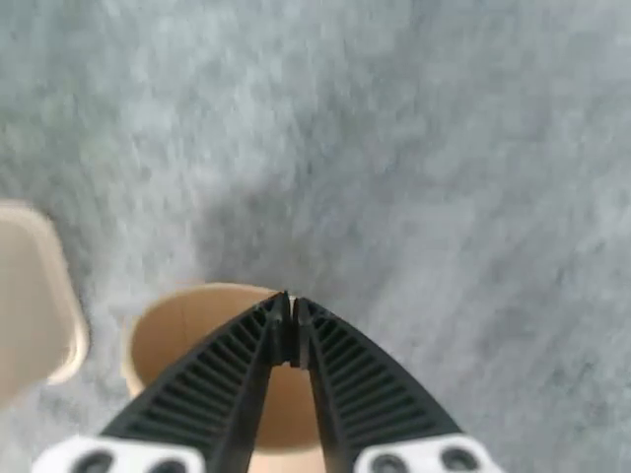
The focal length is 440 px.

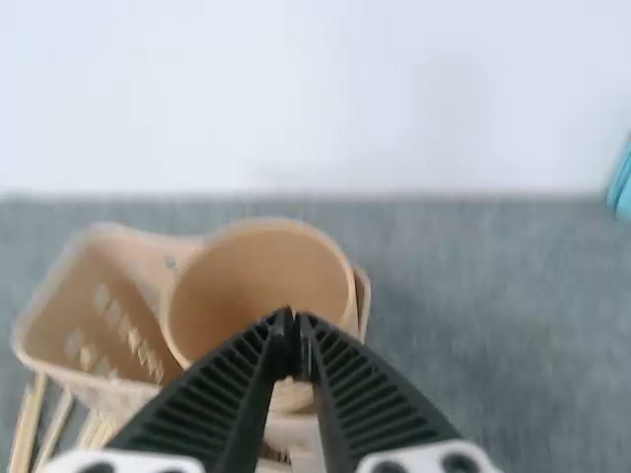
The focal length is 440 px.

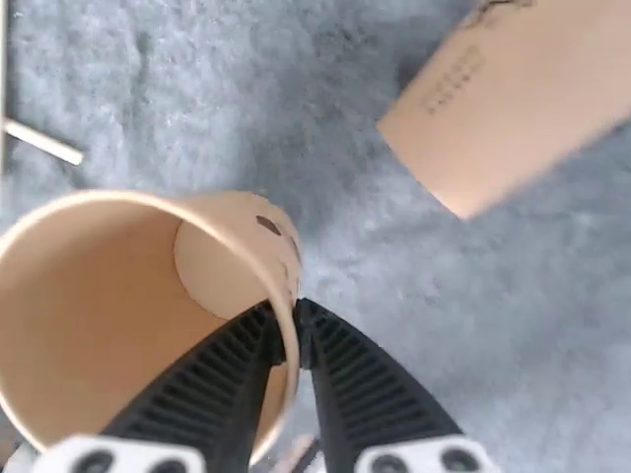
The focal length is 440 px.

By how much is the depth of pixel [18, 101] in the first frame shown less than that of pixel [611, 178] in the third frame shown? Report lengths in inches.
1.1 inches.

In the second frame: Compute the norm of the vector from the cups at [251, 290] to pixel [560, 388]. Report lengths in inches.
9.7 inches.

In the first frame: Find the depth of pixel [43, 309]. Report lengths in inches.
6.1 inches.

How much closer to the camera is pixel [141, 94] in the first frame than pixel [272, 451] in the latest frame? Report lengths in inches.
3.3 inches.

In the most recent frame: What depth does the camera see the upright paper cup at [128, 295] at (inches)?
6.7 inches.

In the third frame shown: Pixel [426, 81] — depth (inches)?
5.8 inches.

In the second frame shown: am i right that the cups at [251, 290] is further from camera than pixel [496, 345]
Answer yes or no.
No.

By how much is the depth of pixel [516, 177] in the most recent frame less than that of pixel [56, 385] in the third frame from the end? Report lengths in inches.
1.5 inches.

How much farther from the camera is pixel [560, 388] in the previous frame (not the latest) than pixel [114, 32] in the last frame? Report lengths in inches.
5.6 inches.

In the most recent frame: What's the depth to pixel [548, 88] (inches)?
4.9 inches.

